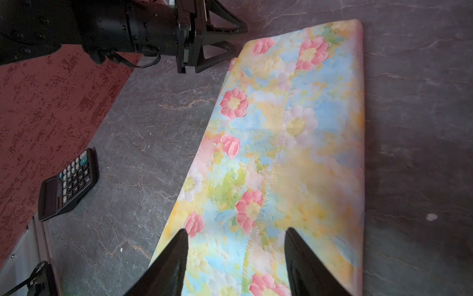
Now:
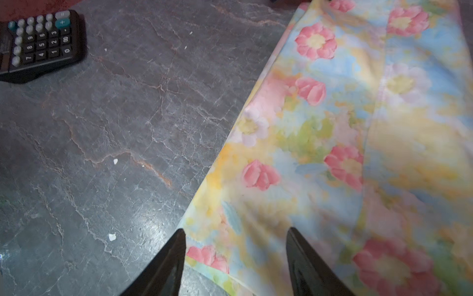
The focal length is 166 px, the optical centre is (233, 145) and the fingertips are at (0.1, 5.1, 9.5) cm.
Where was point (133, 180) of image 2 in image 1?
[132, 261]
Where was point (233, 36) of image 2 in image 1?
[174, 124]
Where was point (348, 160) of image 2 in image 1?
[253, 203]
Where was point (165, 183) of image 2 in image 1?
[149, 258]
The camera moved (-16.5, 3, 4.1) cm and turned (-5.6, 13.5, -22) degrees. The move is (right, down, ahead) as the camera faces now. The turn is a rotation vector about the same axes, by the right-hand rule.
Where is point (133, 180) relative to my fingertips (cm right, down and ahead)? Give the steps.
Same point in image 1: (132, 261)
Lens distortion: small
Corrected for the turn = (132, 261) rotated by (5.6, -13.5, 22) degrees = (34, 201)
Disparity in x = 34 - 133 = -99 px
Pixels from centre = 34 - 233 = -199 px
Depth = (focal length * move right - pixels from centre * move ahead) / disparity = (166 * (-16.5) - (-199) * 4.1) / (-99) = (-2739 - (-815.9)) / (-99) = -1923.1 / (-99) = 19.4 cm
Right of the camera ≈ -11.7 cm
Down from the camera ≈ 3.9 cm
From the fingertips = (right, down, depth) - fingertips = (-11.7, 3.9, 19.4) - (0.1, 5.1, 9.5) = (-11.8, -1.2, 9.9) cm
If I closed now, would that point be between the fingertips? no
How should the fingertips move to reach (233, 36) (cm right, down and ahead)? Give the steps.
Same point in image 1: (174, 124)
Lens distortion: small
Corrected for the turn = (174, 124) rotated by (5.6, -13.5, 22) degrees = (142, 72)
Disparity in x = 142 - 233 = -91 px
Pixels from centre = 142 - 233 = -91 px
Depth = (focal length * move right - pixels from centre * move ahead) / disparity = (166 * (-16.5) - (-91) * 4.1) / (-91) = (-2739 - (-373.1)) / (-91) = -2365.9 / (-91) = 26.0 cm
Right of the camera ≈ 0.0 cm
Down from the camera ≈ -15.8 cm
From the fingertips = (right, down, depth) - fingertips = (0.0, -15.8, 26.0) - (0.1, 5.1, 9.5) = (-0.1, -20.9, 16.5) cm
If I closed now, would that point be between the fingertips? no
